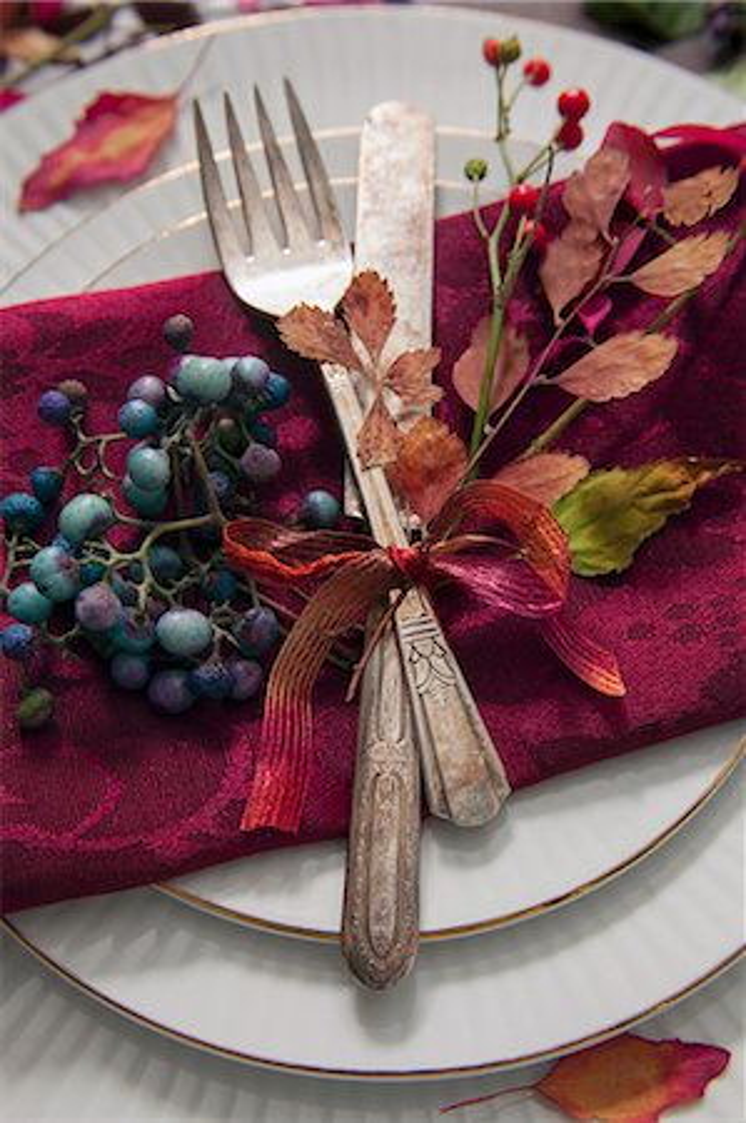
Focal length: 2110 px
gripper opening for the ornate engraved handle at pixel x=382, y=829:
1.5 centimetres
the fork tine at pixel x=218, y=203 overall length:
4.9 centimetres
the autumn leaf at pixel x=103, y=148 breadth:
2.3 centimetres
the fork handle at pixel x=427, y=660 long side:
11.7 centimetres
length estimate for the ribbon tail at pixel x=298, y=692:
7.1 centimetres
